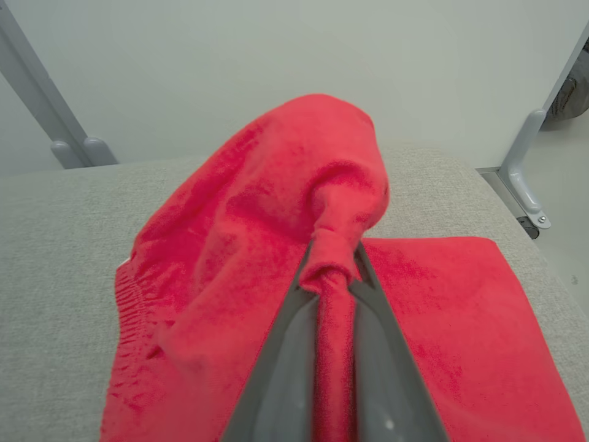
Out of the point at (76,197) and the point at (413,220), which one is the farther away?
The point at (76,197)
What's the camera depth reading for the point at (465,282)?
209 millimetres
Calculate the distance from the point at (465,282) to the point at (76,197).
366 millimetres
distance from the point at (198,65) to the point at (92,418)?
521 millimetres
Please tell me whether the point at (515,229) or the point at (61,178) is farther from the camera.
The point at (61,178)
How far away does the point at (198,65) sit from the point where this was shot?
534 millimetres
